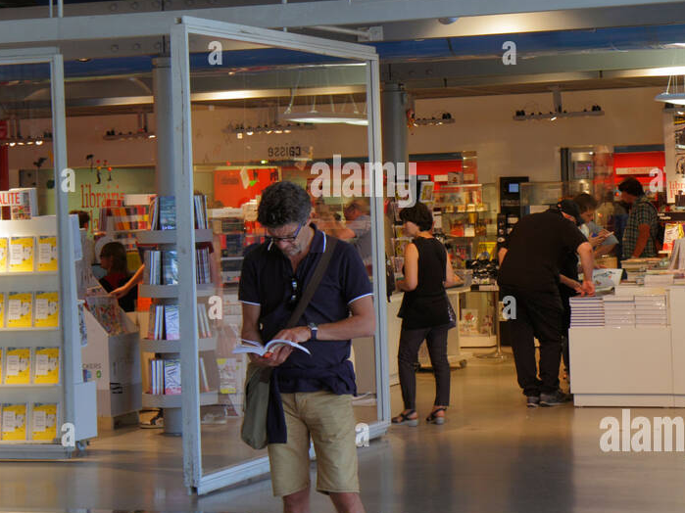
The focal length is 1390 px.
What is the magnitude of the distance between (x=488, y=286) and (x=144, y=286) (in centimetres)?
658

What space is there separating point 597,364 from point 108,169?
11.9 metres

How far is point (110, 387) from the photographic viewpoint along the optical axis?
35.0ft

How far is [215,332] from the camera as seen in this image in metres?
8.74

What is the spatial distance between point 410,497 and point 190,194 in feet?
6.61

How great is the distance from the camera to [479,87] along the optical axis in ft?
54.4

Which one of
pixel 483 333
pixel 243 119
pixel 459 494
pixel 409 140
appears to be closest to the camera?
pixel 459 494

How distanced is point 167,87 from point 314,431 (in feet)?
19.8

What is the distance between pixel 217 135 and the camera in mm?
8663

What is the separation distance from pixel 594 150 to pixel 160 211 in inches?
410

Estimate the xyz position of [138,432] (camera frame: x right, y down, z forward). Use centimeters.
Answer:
(-153, 132, 1045)

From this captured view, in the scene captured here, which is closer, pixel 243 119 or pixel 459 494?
pixel 459 494

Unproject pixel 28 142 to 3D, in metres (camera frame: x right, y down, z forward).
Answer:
(-2.17, -0.79, 9.59)

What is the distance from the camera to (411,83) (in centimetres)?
1532

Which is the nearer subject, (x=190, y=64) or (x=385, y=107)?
(x=190, y=64)

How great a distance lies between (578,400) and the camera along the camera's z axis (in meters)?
10.6

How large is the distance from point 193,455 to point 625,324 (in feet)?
13.4

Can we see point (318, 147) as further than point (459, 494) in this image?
Yes

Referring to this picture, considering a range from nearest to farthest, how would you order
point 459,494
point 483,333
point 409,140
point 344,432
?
point 344,432, point 459,494, point 483,333, point 409,140

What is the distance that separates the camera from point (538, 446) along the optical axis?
8.93 metres

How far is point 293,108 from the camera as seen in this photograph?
354 inches

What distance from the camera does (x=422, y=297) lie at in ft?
32.8

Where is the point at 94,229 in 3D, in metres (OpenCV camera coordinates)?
(-3.05, -0.33, 17.08)
